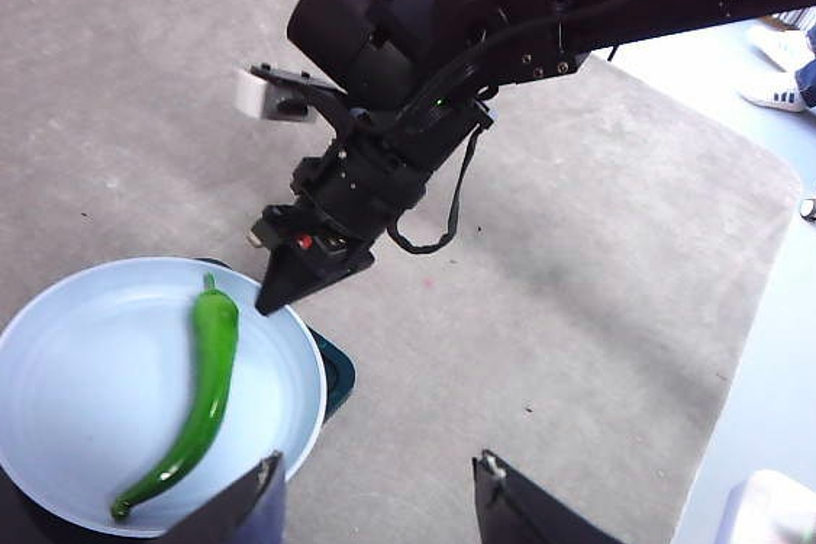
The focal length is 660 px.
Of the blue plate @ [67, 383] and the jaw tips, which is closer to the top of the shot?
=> the blue plate @ [67, 383]
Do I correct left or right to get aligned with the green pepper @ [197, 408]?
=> left
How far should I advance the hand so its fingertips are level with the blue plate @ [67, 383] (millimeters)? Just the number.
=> 268
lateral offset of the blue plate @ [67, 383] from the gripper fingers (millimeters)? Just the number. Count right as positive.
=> -199
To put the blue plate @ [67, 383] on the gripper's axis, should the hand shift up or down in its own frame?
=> down
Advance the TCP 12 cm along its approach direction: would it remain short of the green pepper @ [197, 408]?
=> yes
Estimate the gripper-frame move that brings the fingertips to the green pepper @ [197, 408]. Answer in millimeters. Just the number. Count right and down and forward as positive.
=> (-115, 112, 257)
